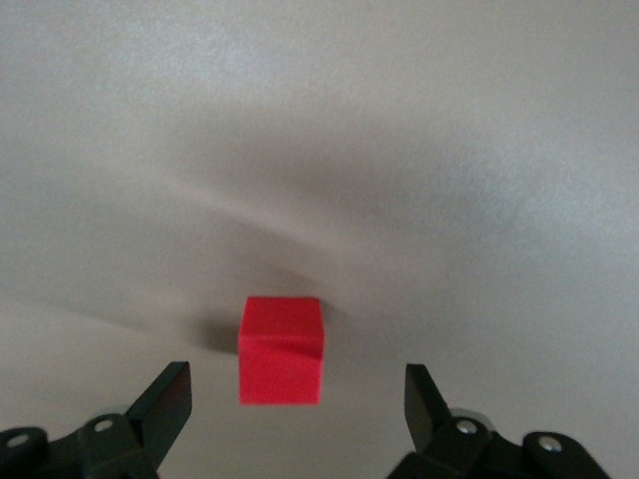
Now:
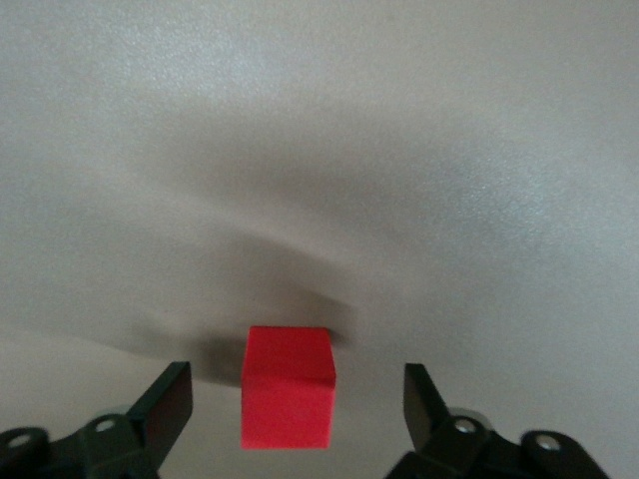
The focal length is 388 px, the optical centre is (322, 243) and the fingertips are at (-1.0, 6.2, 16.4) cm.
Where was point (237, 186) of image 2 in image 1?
[235, 176]
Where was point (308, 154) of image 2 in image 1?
[306, 148]
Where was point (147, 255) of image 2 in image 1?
[149, 238]
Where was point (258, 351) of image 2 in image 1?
[253, 319]
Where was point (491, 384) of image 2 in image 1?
[481, 368]
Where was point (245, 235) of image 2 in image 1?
[243, 221]
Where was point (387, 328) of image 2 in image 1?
[380, 305]
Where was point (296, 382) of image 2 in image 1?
[290, 346]
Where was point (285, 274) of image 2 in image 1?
[281, 256]
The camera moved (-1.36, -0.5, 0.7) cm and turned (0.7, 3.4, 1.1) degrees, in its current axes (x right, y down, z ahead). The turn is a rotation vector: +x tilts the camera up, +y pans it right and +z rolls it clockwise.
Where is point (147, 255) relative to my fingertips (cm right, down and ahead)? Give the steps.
Match in image 1: (149, 238)
Lens distortion: small
With the camera's turn undone = (149, 238) rotated by (-0.7, -3.4, -1.1) degrees = (121, 246)
Parallax in x = 121 - 147 = -26 px
Pixels from centre = 121 - 322 = -201 px
Depth = (focal length * move right - pixels from centre * move ahead) / parallax = (388 * (-1.36) - (-201) * 0.7) / (-26) = (-527.68 - (-140.7)) / (-26) = -386.98 / (-26) = 14.9 cm
Right of the camera = (x - centre x) * depth / focal length = (147 - 322) * 14.9 / 388 = -6.7 cm
Down from the camera = (y - centre y) * depth / focal length = (255 - 243) * 14.9 / 388 = 0.5 cm
Offset = (right, down, depth) - fingertips = (-6.7, 0.5, 14.9) - (-1.0, 6.2, 16.4) = (-5.7, -5.7, -1.5) cm
Between the fingers? no
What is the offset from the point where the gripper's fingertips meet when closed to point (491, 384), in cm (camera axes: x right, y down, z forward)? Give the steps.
Match in image 1: (481, 368)
Lens distortion: small
With the camera's turn undone = (481, 368) rotated by (-0.7, -3.4, -1.1) degrees = (458, 368)
Parallax in x = 458 - 491 = -33 px
Pixels from centre = 458 - 322 = 136 px
Depth = (focal length * move right - pixels from centre * move ahead) / parallax = (388 * (-1.36) - 136 * 0.7) / (-33) = (-527.68 - 95.2) / (-33) = -622.88 / (-33) = 18.9 cm
Right of the camera = (x - centre x) * depth / focal length = (491 - 322) * 18.9 / 388 = 8.2 cm
Down from the camera = (y - centre y) * depth / focal length = (384 - 243) * 18.9 / 388 = 6.9 cm
Offset = (right, down, depth) - fingertips = (8.2, 6.9, 18.9) - (-1.0, 6.2, 16.4) = (9.2, 0.7, 2.5) cm
Between the fingers? no
